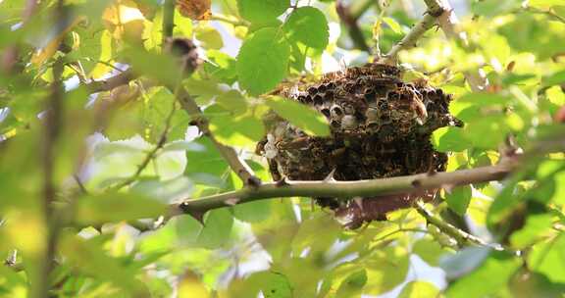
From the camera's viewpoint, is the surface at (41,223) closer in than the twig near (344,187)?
yes
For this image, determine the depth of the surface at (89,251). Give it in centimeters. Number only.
57.2
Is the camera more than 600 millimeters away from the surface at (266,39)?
yes
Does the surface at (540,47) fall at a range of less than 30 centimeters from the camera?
no
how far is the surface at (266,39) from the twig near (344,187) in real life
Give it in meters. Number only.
0.219
